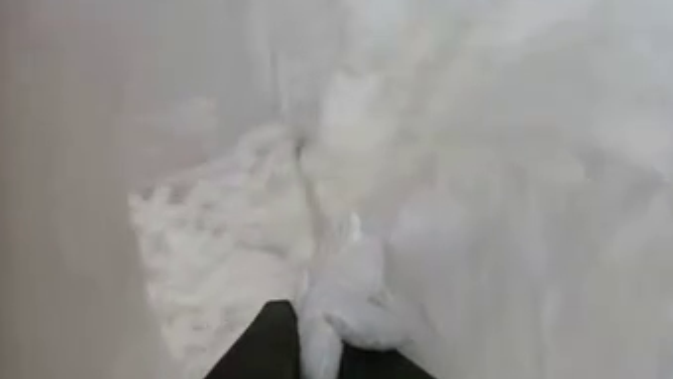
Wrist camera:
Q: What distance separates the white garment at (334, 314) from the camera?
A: about 99 millimeters
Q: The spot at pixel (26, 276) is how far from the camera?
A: about 408 millimeters
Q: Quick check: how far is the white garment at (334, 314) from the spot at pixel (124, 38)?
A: about 386 millimeters
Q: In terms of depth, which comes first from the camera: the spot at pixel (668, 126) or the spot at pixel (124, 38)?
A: the spot at pixel (668, 126)
